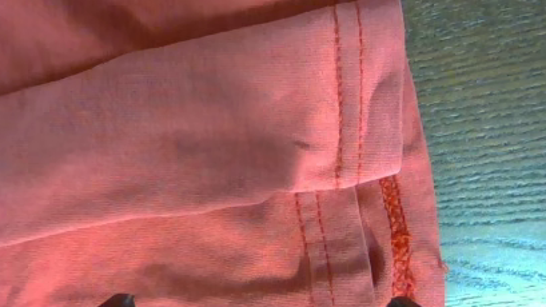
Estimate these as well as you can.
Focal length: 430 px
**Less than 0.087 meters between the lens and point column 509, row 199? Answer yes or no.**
No

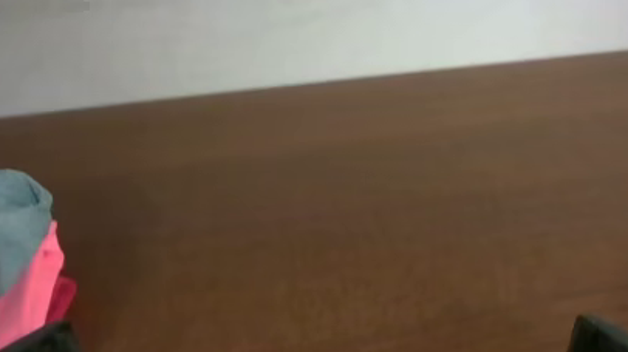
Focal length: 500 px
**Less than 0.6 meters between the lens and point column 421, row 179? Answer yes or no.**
Yes

